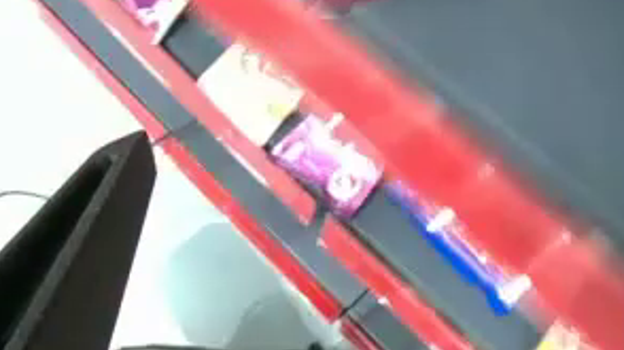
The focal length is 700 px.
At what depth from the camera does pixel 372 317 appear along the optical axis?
3.486ft

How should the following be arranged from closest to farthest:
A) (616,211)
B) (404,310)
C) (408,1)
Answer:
(616,211) → (408,1) → (404,310)

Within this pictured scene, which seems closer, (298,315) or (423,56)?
(423,56)

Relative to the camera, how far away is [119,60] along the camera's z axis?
51.25 inches

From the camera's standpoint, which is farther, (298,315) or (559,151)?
(298,315)

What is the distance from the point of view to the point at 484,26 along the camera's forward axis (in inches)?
10.80

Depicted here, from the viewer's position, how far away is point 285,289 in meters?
1.180

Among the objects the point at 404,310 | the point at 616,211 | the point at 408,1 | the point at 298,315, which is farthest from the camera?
the point at 298,315

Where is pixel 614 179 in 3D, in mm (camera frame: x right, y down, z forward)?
(107, 2, 241)

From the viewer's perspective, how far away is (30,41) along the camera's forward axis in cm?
145.6

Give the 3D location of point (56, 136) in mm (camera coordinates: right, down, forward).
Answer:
(-482, -71, 1376)

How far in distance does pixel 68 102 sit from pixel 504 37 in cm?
124.9

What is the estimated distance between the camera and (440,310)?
65.2 centimetres

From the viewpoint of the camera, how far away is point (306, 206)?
733 millimetres

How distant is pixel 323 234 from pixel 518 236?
1.576ft

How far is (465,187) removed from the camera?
0.264 meters

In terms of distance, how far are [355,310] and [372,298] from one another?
0.032m

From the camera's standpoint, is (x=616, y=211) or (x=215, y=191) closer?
(x=616, y=211)

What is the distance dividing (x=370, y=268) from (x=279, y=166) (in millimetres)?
143

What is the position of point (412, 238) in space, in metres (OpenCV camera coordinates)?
(0.099, 0.063, 0.675)

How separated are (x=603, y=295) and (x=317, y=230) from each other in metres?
0.515

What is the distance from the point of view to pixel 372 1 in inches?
11.23

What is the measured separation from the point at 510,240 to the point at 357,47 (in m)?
0.096
